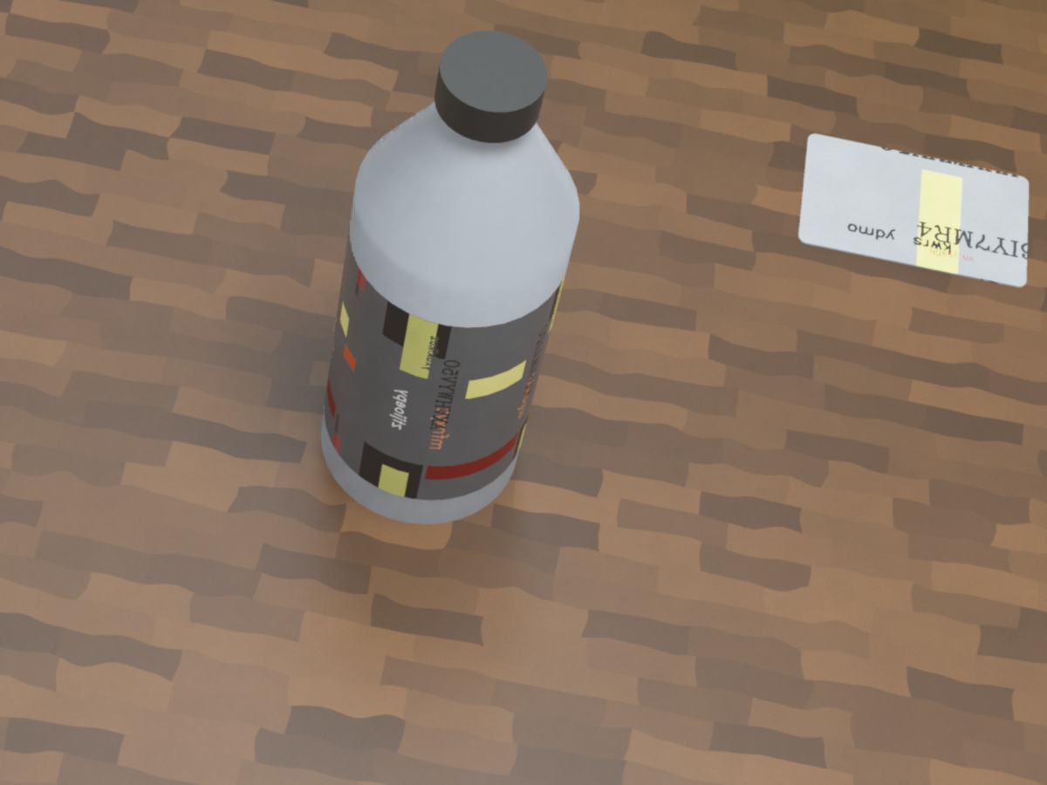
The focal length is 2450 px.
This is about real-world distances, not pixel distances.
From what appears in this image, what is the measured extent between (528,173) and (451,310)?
0.047 m

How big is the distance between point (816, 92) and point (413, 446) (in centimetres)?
26.3

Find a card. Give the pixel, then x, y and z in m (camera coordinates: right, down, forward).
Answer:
(914,210), at (0.146, -0.068, 0.916)

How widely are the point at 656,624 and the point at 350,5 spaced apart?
0.929 ft

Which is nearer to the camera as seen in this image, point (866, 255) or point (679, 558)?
point (679, 558)

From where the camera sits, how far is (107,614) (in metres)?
0.772

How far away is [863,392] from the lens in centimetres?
86.5

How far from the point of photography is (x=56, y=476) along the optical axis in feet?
2.618

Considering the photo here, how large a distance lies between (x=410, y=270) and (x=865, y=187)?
0.893 feet

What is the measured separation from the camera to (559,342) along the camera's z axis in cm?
85.9

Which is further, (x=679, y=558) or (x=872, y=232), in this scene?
(x=872, y=232)

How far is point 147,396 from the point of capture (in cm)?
82.1

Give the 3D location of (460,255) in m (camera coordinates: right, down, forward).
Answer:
(-0.018, -0.039, 0.698)

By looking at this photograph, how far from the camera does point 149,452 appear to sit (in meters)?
0.808

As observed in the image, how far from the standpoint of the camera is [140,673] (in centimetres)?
76.2

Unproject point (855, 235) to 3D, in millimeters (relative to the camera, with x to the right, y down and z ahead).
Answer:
(122, -58, 905)

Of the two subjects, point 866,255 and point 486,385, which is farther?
point 866,255

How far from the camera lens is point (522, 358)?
0.746 metres
